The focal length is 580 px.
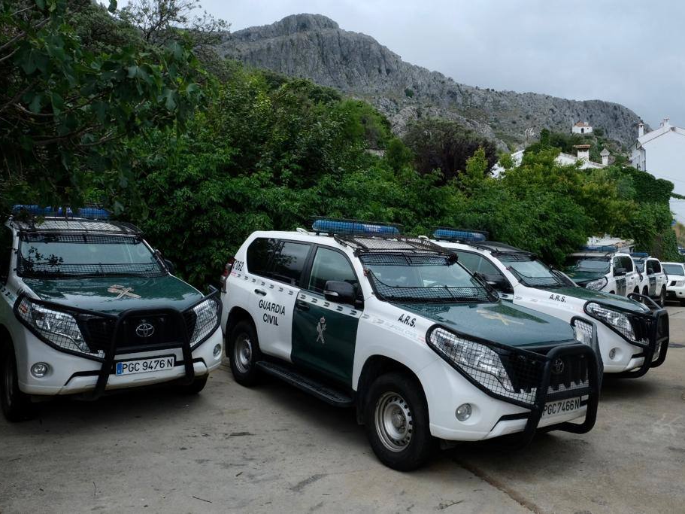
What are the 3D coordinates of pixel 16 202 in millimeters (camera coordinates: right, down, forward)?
(-3073, -511, 5455)

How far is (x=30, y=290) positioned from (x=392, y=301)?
3417mm

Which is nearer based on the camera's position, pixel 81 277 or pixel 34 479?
pixel 34 479

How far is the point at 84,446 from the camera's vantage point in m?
5.03

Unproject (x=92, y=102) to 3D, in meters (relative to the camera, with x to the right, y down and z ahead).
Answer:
(-1.75, -1.08, 4.05)

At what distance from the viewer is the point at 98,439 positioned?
522 cm

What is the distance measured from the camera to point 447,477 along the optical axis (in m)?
4.65

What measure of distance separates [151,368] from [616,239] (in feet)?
85.3

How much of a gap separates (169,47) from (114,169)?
1661mm

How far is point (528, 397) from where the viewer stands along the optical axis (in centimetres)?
450

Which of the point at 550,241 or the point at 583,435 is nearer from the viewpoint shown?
the point at 583,435

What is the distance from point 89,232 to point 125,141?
1.58 metres

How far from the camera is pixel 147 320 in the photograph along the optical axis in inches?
213

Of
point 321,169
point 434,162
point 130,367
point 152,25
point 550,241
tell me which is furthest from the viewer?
point 434,162

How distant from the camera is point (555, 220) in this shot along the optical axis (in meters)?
16.5

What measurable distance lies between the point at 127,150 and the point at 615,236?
91.2ft

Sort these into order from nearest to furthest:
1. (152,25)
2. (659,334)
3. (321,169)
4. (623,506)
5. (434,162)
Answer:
1. (623,506)
2. (659,334)
3. (321,169)
4. (152,25)
5. (434,162)

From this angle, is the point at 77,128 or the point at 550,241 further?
the point at 550,241

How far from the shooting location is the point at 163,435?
5.37 m

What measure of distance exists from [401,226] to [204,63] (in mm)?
21817

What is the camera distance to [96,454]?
4.87m

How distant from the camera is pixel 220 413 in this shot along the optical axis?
6.05 m

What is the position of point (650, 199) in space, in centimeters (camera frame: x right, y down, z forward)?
(2456, -463, 4700)
